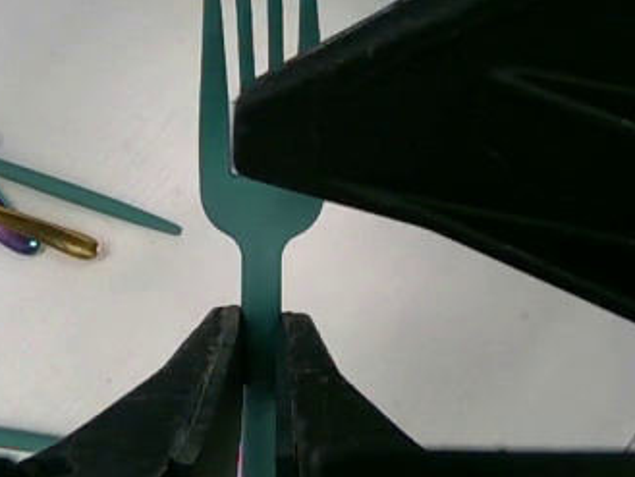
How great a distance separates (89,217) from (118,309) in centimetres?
4.4

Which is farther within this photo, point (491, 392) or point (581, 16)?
point (491, 392)

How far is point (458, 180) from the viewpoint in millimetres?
94

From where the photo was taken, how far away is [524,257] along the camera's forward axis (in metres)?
0.097

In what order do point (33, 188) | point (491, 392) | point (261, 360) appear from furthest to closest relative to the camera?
point (491, 392), point (33, 188), point (261, 360)

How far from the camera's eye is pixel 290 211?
5.38 inches

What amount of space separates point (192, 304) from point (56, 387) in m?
0.070

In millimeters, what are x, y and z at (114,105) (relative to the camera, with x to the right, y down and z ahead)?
(-96, -63, 354)

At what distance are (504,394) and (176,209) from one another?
0.635 feet

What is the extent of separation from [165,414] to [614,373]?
1.238 feet

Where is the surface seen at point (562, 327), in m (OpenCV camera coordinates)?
(0.132, 0.048, 0.411)

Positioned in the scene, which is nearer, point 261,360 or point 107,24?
point 261,360

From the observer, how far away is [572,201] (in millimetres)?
93

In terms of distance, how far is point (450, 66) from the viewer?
0.272 ft

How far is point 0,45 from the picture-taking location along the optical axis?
0.341 meters

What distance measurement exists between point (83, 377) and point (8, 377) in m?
0.032

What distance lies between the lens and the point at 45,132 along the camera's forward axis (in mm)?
342

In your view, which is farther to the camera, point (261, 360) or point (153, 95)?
point (153, 95)

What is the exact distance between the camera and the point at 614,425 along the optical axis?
1.354ft

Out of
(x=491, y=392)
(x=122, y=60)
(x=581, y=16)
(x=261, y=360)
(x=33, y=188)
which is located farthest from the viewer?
(x=491, y=392)

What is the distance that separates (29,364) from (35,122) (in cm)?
10.9

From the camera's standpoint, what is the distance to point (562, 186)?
92 mm

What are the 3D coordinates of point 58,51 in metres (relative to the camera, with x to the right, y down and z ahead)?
(-0.121, -0.088, 0.349)
